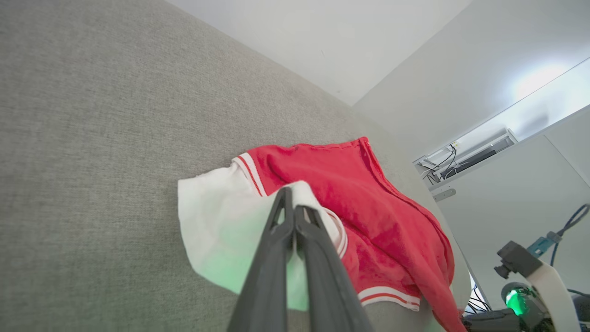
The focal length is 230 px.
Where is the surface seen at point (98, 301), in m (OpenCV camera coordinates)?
(-0.100, 0.073, 0.112)

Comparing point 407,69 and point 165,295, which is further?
point 407,69

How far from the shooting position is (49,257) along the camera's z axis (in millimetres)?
107

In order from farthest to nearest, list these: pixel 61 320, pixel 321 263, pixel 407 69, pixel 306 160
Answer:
pixel 407 69 → pixel 306 160 → pixel 61 320 → pixel 321 263

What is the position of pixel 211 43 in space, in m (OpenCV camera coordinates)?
(-0.100, -0.143, 0.276)

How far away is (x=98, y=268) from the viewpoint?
0.384 feet

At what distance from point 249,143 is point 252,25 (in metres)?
0.364

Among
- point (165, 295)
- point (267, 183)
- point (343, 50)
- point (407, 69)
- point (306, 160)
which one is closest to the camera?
point (165, 295)

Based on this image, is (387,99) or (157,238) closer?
(157,238)

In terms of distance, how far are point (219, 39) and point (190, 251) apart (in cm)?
26.2

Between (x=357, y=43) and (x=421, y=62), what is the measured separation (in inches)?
13.40

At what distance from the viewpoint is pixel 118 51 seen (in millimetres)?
190

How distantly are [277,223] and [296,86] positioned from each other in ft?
0.993

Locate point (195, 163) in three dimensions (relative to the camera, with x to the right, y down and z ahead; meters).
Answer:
(-0.077, 0.003, 0.179)

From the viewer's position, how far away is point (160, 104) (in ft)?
0.612

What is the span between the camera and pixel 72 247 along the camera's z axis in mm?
114

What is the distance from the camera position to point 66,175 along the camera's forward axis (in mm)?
127

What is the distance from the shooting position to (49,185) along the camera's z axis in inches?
4.72

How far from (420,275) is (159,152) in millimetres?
297

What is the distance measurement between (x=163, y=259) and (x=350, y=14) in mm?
580

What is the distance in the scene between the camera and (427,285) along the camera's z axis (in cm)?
26.3

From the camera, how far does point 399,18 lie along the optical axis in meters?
0.553

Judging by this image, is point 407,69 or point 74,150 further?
point 407,69
